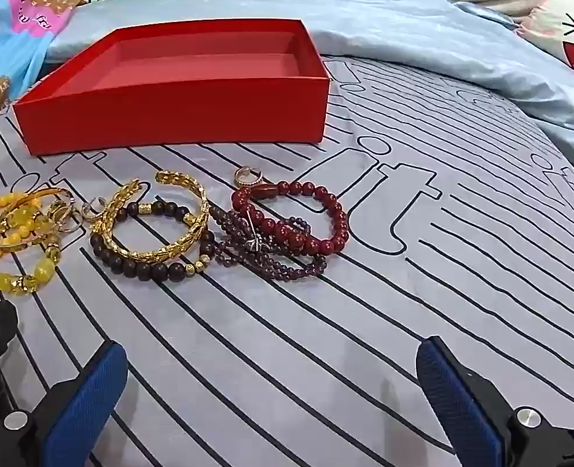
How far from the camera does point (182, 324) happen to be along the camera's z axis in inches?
5.81

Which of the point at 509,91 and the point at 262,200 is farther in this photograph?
the point at 509,91

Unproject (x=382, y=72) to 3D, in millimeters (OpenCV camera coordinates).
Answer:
(116, -193, 390)

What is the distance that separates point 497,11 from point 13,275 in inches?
52.98

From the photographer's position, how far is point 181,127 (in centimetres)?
23.6

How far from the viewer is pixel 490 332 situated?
14.9 centimetres

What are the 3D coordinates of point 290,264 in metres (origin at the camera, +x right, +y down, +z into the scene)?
(0.002, 0.015, 0.175)

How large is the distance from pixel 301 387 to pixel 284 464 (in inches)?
1.25

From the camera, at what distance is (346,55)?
42.5cm

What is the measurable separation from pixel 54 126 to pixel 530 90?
22.62 inches

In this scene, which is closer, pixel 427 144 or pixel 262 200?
pixel 262 200

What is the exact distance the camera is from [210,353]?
0.139m

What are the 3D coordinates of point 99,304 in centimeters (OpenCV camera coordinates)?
(-8.8, 3.3, 15.1)

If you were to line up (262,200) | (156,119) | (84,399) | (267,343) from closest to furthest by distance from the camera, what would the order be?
1. (84,399)
2. (267,343)
3. (262,200)
4. (156,119)

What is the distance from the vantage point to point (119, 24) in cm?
43.3

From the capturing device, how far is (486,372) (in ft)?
0.441

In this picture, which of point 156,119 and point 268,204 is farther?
point 156,119

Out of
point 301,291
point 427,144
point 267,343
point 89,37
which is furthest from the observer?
point 89,37

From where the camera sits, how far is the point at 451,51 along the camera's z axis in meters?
0.416

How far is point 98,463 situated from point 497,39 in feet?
3.105

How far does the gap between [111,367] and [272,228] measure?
9.9 centimetres

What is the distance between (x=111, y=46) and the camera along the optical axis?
366 mm

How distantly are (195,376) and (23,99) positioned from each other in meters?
0.252
